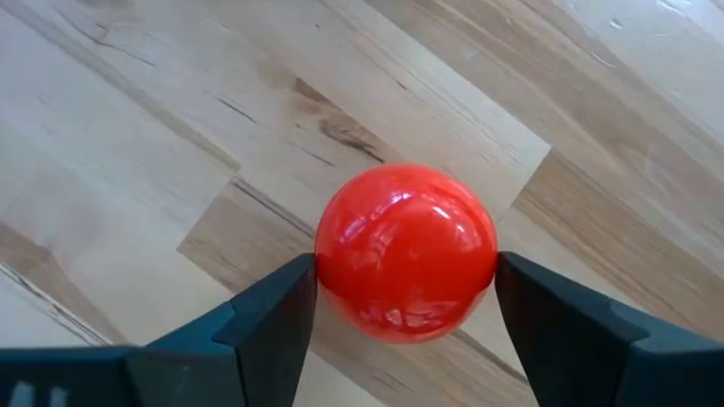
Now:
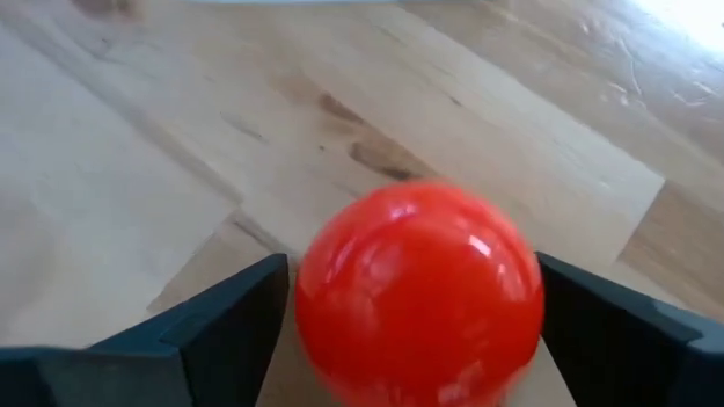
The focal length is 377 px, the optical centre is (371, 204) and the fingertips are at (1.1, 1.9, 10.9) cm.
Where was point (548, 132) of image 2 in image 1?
[471, 111]
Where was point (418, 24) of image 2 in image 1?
[371, 14]
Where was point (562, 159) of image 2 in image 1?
[479, 133]
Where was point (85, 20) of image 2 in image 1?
[78, 5]
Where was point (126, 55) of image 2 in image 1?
[123, 41]
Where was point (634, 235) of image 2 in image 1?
[524, 189]
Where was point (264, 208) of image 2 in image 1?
[257, 173]
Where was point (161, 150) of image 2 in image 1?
[168, 127]
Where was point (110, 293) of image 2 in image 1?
[146, 238]
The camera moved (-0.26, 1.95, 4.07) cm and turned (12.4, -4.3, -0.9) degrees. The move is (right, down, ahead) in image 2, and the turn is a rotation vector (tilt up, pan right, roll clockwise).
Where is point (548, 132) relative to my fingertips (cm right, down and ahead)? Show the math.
In image 1: (471, 111)
Lens distortion: small
With the camera's turn undone = (471, 111) rotated by (-12.4, 4.3, 0.9) degrees = (499, 195)
Shift in y = 195 - 132 = 63 px
Pixels from centre = 195 - 204 = -9 px
Depth = (focal length · move down - pixels from centre · move ahead) / shift = (377 · 1.95 - (-9) · 4.07) / 63 = (735.15 - (-36.63)) / 63 = 771.78 / 63 = 12.3 cm
Right of the camera = (x - centre x) · depth / focal length = (548 - 371) · 12.3 / 377 = 5.8 cm
Down from the camera = (y - centre y) · depth / focal length = (132 - 204) · 12.3 / 377 = -2.3 cm
From the fingertips = (right, down, depth) - fingertips = (5.8, -2.3, 12.3) - (1.1, 1.9, 10.9) = (4.7, -4.2, 1.4) cm
Between the fingers? no
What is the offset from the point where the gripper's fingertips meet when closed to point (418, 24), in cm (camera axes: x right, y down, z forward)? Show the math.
In image 1: (371, 14)
Lens distortion: small
With the camera's turn undone = (371, 14) rotated by (-12.4, 4.3, 0.9) degrees = (400, 107)
Shift in y = 107 - 24 = 83 px
Pixels from centre = 107 - 204 = -97 px
Depth = (focal length · move down - pixels from centre · move ahead) / shift = (377 · 1.95 - (-97) · 4.07) / 83 = (735.15 - (-394.79)) / 83 = 1129.94 / 83 = 13.6 cm
Right of the camera = (x - centre x) · depth / focal length = (418 - 371) · 13.6 / 377 = 1.7 cm
Down from the camera = (y - centre y) · depth / focal length = (24 - 204) · 13.6 / 377 = -6.5 cm
From the fingertips = (right, down, depth) - fingertips = (1.7, -6.5, 13.6) - (1.1, 1.9, 10.9) = (0.6, -8.4, 2.7) cm
Between the fingers? no
